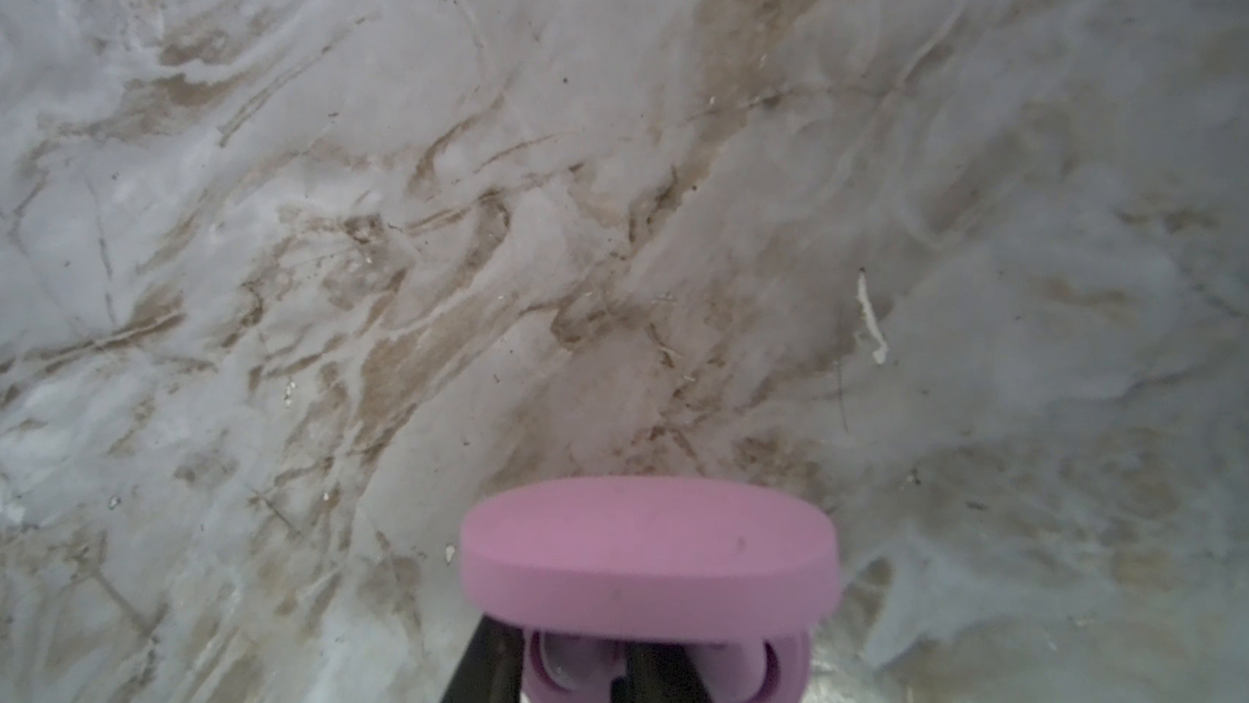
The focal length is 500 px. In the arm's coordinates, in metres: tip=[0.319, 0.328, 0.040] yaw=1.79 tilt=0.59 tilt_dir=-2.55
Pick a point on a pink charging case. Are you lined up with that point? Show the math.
Pink charging case: at (643, 555)
Spot straight below the gripper: (591, 556)
Gap right in the image: about 0.018 m
Gap up in the image: about 0.020 m
Image right, in the arm's axes = (cos(yaw), sin(yaw)) = (cos(1.79), sin(1.79)) = (-0.217, 0.976)
Image up, in the arm's axes = (-sin(yaw), cos(yaw)) = (-0.976, -0.217)
Move = gap right * image right + gap up * image up = 0.018 * (-0.217, 0.976) + 0.020 * (-0.976, -0.217) = (-0.023, 0.013) m
Target = tip + move = (0.319, 0.328) + (-0.023, 0.013) = (0.296, 0.341) m
Length of the move = sqrt((-0.023)^2 + 0.013^2) = 0.026 m
Lined up (within 0.02 m)? 0.026 >= 0.02, so no
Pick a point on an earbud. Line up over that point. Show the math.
Earbud: at (577, 667)
Spot straight below the gripper: (591, 556)
Gap right in the image: about 0.001 m
Gap up in the image: about -0.013 m
Image right, in the arm's axes = (cos(yaw), sin(yaw)) = (cos(1.79), sin(1.79)) = (-0.217, 0.976)
Image up, in the arm's axes = (-sin(yaw), cos(yaw)) = (-0.976, -0.217)
Move = gap right * image right + gap up * image up = 0.001 * (-0.217, 0.976) + (-0.013) * (-0.976, -0.217) = (0.012, 0.004) m
Target = tip + move = (0.319, 0.328) + (0.012, 0.004) = (0.331, 0.332) m
Length of the move = sqrt(0.012^2 + 0.004^2) = 0.013 m
Lined up already (within 0.02 m)? 0.013 < 0.02, so yes
